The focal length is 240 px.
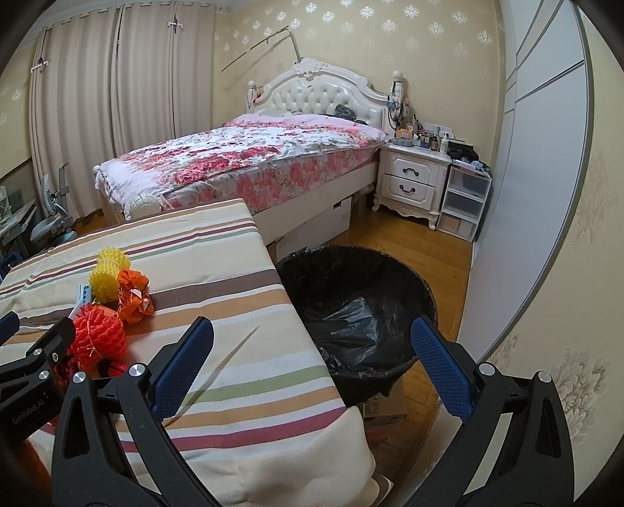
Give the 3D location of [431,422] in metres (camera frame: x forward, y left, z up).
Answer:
(0.599, -0.407, -0.587)

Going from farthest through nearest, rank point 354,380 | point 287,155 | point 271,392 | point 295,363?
point 287,155, point 354,380, point 295,363, point 271,392

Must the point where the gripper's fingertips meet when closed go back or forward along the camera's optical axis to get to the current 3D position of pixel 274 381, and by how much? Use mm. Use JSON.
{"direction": "forward", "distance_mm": 41}

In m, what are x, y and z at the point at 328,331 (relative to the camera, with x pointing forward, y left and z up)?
(0.420, -0.029, -0.144)

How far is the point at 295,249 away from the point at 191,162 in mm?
723

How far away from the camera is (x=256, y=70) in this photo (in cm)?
233.2

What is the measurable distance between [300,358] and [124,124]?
120.00 inches

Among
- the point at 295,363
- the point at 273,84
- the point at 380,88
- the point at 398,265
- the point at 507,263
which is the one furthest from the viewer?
the point at 273,84

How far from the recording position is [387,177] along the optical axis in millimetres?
1708

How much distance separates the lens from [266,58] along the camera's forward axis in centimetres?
217.6

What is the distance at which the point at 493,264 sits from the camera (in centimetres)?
74.0

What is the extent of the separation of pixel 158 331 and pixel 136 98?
9.958 feet

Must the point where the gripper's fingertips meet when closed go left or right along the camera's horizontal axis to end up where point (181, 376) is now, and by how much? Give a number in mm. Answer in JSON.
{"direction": "left", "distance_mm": 50}

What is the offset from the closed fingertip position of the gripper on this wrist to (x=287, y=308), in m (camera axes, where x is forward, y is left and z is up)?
(0.106, 0.027, -0.020)

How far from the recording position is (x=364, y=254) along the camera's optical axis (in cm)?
45.5

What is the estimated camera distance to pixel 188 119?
8.103 feet

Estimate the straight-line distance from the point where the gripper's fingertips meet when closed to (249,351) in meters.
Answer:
0.099

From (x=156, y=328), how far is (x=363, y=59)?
2449 millimetres

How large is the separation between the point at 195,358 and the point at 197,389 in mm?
109

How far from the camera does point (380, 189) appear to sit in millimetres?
1789

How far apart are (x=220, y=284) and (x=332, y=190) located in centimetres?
115.8

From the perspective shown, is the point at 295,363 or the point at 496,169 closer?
the point at 295,363

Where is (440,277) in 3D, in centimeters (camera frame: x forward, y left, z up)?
(123.5, -72.9, -15.0)

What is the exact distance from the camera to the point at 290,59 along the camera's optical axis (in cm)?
204.2

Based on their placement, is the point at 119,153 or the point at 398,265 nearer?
the point at 398,265

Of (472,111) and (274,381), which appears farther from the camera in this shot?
(472,111)

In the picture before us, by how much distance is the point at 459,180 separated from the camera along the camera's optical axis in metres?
1.447
